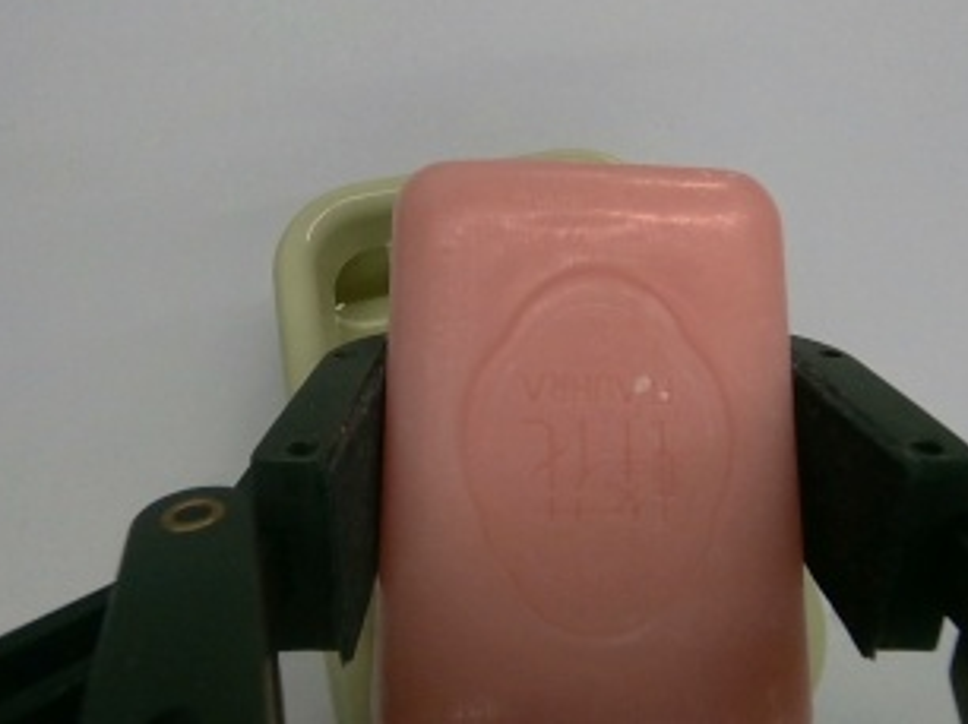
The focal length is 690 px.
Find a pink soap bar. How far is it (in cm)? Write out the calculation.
Pixel: (593, 602)
Edges: (387, 442), (792, 442)
Size in the image = 792 - 387 = 405 px
Physical size ≈ 4.8 cm
Distance = focal length * physical size / size in the image = 690 * 4.8 / 405 = 8.2 cm
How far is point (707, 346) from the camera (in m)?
0.081
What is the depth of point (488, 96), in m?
0.201
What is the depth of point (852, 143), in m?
0.202
